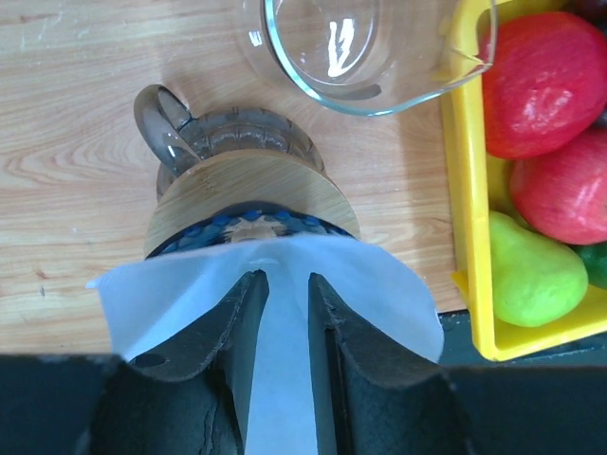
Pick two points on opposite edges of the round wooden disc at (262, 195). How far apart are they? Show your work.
Actual span ≈ 7.8 cm
Endpoints: (158, 204), (338, 190)
Span in the image = sqrt((338 - 158)^2 + (204 - 190)^2) = 181 px
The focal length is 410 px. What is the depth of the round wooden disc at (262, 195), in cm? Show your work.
Distance from the camera = focal length * actual span / span in the image = 410 * 7.8 / 181 = 17.7 cm
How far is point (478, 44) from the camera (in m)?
0.202
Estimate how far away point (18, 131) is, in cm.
25.4
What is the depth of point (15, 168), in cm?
26.3
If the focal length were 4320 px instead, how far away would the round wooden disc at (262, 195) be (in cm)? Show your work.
Distance from the camera = focal length * actual span / span in the image = 4320 * 7.8 / 181 = 186.2 cm
